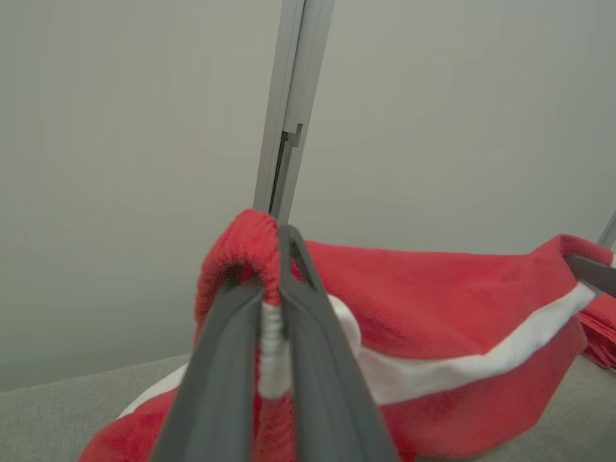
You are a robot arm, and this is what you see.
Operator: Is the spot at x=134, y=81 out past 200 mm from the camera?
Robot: yes
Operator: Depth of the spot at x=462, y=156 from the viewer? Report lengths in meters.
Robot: 0.656 m
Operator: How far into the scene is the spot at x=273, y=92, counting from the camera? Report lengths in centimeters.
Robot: 45.6 cm
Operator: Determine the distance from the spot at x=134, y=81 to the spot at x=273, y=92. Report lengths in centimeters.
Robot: 17.0 cm
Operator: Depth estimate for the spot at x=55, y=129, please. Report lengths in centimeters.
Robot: 36.7 cm
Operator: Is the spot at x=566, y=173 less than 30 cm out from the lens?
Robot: no
